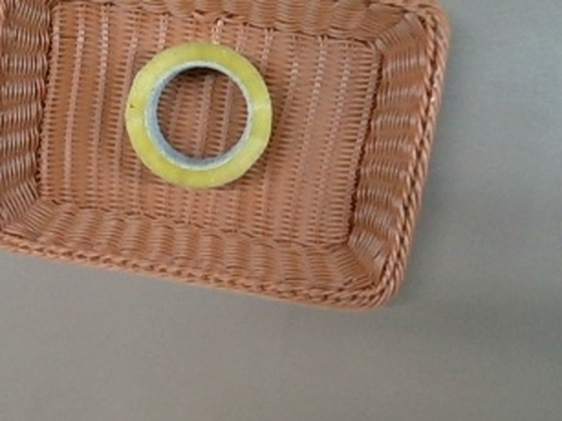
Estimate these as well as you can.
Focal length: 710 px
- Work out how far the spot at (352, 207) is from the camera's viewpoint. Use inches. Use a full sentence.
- Looking through the camera, the spot at (352, 207) is about 24.0 in away.
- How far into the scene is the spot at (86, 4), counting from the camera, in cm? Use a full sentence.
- The spot at (86, 4) has a depth from the camera of 56.7 cm.
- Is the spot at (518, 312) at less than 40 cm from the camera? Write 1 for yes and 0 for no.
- 0
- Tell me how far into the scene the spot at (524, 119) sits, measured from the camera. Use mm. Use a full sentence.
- The range from the camera to the spot at (524, 119) is 610 mm.
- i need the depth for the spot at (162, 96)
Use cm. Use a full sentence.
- From the viewpoint of this photo, the spot at (162, 96) is 58.4 cm away.
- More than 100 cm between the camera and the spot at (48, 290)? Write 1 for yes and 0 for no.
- 0
